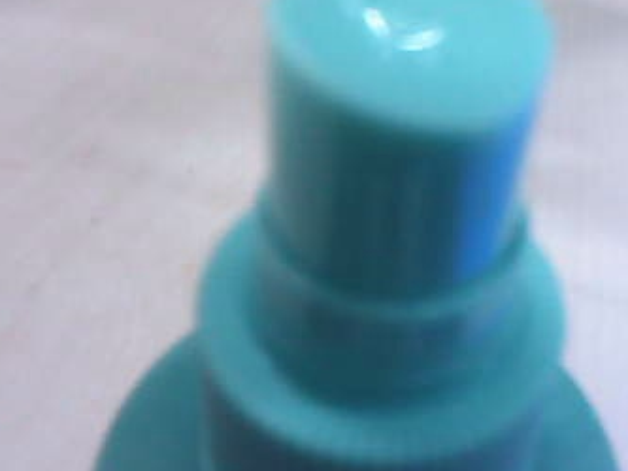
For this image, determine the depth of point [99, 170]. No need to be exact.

0.21 m or so.

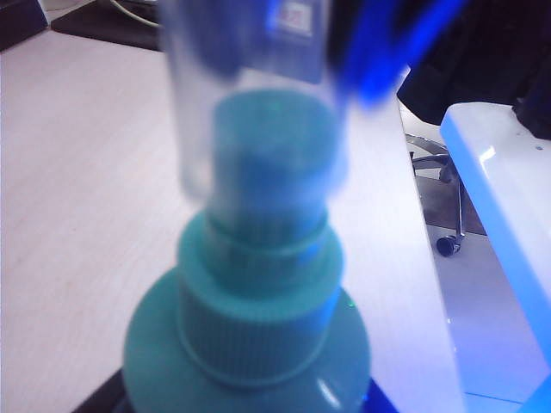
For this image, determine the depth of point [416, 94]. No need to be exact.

1.10 m or so.

